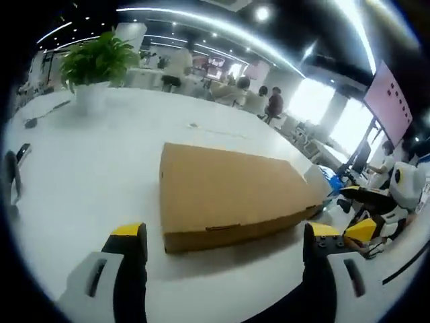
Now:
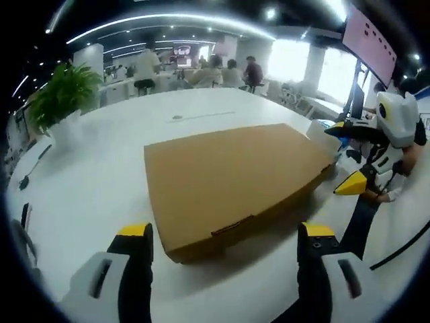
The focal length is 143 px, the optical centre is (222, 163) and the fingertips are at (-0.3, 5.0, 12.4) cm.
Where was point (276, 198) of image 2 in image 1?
[262, 218]
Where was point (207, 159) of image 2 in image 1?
[215, 172]
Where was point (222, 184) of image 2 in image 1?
[223, 194]
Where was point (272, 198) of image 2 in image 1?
[258, 217]
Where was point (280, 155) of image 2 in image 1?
[275, 186]
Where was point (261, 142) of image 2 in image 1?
[262, 172]
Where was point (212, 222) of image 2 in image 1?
[208, 220]
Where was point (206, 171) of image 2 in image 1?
[212, 181]
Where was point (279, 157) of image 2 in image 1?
[273, 187]
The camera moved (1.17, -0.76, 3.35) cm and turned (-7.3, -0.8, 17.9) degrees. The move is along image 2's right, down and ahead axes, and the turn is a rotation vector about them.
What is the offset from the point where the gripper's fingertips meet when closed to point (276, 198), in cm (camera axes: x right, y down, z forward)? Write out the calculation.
Same point in image 1: (262, 218)
Lens distortion: small
Corrected for the turn = (262, 218) rotated by (7.3, 0.8, -17.9) degrees = (275, 184)
Disparity in y = 184 - 198 = -14 px
Pixels from centre = 184 - 163 = 21 px
Depth = (focal length × move down - pixels from centre × move ahead) / disparity = (143 × (-0.76) - 21 × 3.35) / (-14) = (-108.68 - 70.35) / (-14) = -179.03 / (-14) = 12.8 cm
Right of the camera ≈ 5.2 cm
Down from the camera ≈ 3.4 cm
From the fingertips = (right, down, depth) - fingertips = (5.2, 3.4, 12.8) - (-0.3, 5.0, 12.4) = (5.5, -1.6, 0.4) cm
Would the fingertips close on that exact spot? no
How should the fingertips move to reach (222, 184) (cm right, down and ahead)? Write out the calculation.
Same point in image 1: (223, 194)
Lens distortion: small
Corrected for the turn = (223, 194) rotated by (7.3, 0.8, -17.9) degrees = (231, 174)
Disparity in y = 174 - 184 = -10 px
Pixels from centre = 174 - 163 = 11 px
Depth = (focal length × move down - pixels from centre × move ahead) / disparity = (143 × (-0.76) - 11 × 3.35) / (-10) = (-108.68 - 36.85) / (-10) = -145.53 / (-10) = 14.6 cm
Right of the camera = (x - centre x) × depth / focal length = (222 - 222) × 14.6 / 143 = 0.0 cm
Down from the camera = (y - centre y) × depth / focal length = (184 - 163) × 14.6 / 143 = 2.1 cm
From the fingertips = (right, down, depth) - fingertips = (0.0, 2.1, 14.6) - (-0.3, 5.0, 12.4) = (0.3, -2.9, 2.2) cm
Would the fingertips close on that exact spot? no
